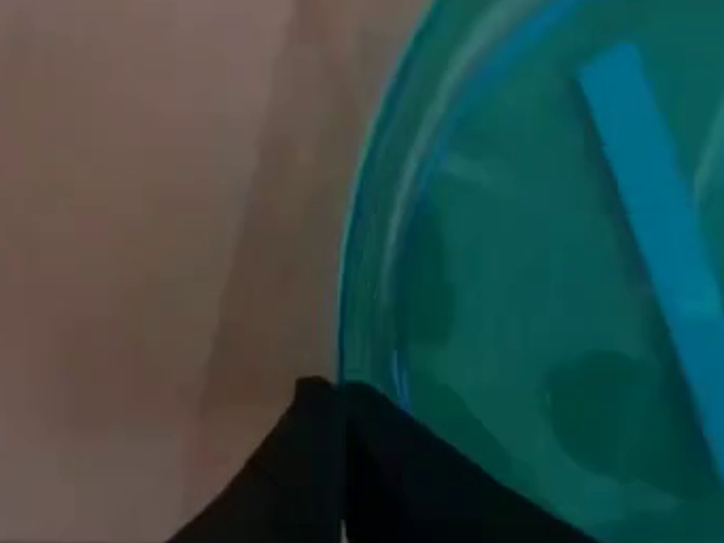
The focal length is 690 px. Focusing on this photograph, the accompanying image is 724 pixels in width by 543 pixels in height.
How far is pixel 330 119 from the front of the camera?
0.110 metres

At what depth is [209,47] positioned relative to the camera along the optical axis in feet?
0.329

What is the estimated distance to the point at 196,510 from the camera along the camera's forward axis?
4.63 inches

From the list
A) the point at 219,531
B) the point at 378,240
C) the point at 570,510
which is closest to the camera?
the point at 219,531

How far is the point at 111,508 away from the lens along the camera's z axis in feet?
0.368

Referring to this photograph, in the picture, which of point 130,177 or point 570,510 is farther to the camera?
point 570,510

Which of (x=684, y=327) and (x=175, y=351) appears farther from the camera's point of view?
(x=684, y=327)

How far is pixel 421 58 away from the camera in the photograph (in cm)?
10.9

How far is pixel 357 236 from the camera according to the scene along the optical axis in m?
0.114

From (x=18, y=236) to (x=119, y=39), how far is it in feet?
0.105

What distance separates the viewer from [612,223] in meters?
0.125

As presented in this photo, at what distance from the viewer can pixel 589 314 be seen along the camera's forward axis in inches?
5.03

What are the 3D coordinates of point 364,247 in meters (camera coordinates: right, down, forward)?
(0.000, -0.004, 0.114)

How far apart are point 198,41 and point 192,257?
0.106 ft

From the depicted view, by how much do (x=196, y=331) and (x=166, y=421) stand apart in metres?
0.016

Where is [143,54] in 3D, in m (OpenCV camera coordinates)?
(-0.031, -0.031, 0.097)

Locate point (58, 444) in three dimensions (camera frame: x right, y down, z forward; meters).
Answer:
(-0.049, 0.028, 0.106)

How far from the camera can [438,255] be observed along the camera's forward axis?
0.116m

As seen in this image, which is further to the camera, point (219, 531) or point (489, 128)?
point (489, 128)

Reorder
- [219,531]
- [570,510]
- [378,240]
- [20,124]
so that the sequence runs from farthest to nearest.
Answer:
[570,510]
[378,240]
[20,124]
[219,531]

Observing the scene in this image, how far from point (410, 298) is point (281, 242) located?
2.3 cm

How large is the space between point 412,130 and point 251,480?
0.209 feet

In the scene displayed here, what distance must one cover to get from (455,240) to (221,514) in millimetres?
67
